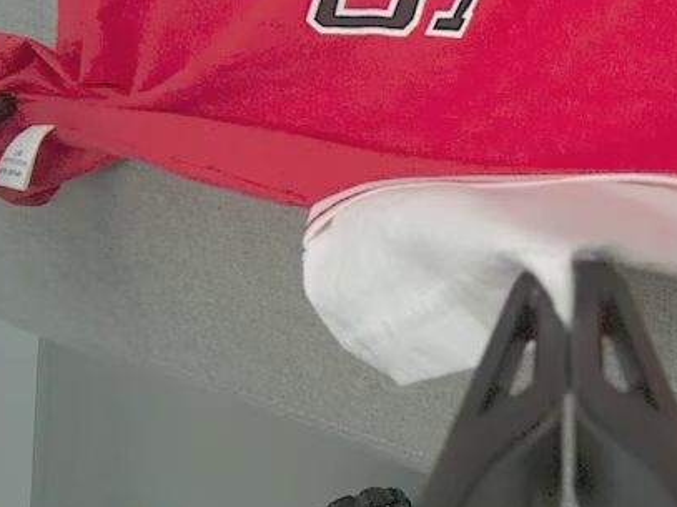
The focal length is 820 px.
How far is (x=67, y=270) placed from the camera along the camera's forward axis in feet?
1.445

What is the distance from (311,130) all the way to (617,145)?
12.1 centimetres

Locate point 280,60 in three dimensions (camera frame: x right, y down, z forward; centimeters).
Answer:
(-2.1, -7.1, 30.8)

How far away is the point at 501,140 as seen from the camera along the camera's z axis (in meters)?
0.251

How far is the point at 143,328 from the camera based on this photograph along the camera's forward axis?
39.6 centimetres

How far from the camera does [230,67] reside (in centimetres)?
32.6

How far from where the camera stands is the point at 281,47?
1.005ft

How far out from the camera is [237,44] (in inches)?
12.63

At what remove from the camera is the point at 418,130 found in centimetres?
27.2

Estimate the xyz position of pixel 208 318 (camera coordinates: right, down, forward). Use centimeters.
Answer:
(-5.2, 2.6, 36.2)

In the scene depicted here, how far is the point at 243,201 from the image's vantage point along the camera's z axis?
34.7cm

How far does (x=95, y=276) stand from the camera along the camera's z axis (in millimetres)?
424

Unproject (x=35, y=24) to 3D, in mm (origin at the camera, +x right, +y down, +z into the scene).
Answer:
(-141, -110, 424)
